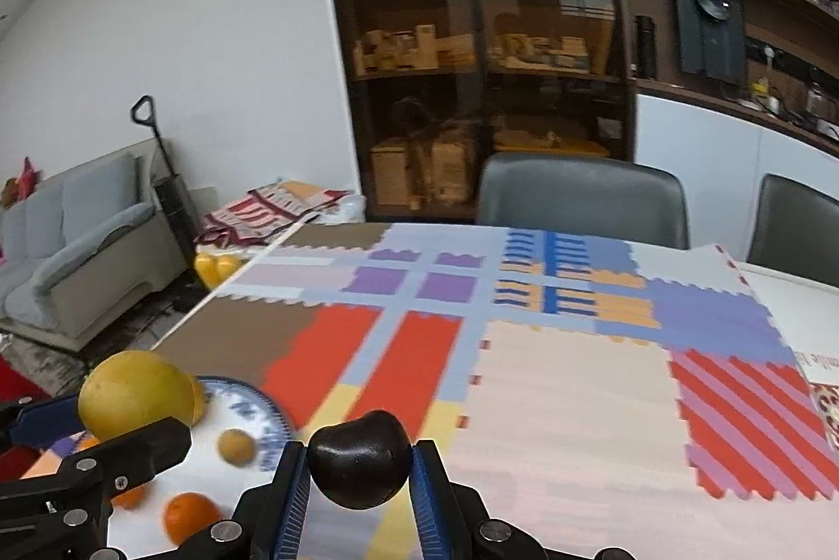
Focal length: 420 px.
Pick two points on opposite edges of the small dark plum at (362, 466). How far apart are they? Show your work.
True span ≈ 2.6 cm
Edges: (348, 421), (376, 507)
Span in the image = √((376 - 348)² + (507 - 421)²) = 90 px
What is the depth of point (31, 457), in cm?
42.8
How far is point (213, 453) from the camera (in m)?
0.30
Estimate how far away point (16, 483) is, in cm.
8.5
